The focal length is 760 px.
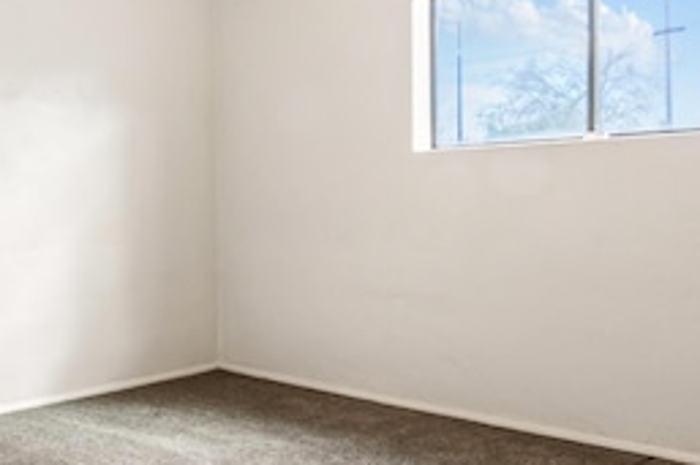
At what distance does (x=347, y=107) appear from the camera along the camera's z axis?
3980mm

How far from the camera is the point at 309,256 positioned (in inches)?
164

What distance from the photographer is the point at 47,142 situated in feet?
11.9

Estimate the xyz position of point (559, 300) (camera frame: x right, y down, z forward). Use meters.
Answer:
(0.84, 0.28, 3.39)

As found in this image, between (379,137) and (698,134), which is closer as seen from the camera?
(698,134)

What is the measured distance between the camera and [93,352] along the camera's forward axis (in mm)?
3883

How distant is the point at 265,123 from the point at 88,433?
1.98m

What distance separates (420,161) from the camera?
12.3 ft

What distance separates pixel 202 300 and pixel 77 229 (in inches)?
38.3

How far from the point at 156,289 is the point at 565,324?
214 centimetres

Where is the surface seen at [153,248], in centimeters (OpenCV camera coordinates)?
(-113, 9, 420)

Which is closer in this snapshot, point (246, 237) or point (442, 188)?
point (442, 188)

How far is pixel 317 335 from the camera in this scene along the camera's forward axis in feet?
13.6

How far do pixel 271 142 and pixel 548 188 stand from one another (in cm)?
157

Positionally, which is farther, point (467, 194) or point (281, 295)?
point (281, 295)

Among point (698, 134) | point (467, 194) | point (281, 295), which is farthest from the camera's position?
point (281, 295)

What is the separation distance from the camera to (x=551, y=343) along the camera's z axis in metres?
3.41

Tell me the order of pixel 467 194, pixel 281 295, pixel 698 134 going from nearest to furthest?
pixel 698 134 → pixel 467 194 → pixel 281 295

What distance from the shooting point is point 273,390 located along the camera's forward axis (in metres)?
4.09

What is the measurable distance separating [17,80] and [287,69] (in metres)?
1.46

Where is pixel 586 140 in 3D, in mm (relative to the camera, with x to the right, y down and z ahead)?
(932, -384, 3328)

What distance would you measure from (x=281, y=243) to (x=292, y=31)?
1.18 metres

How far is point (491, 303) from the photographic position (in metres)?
3.56
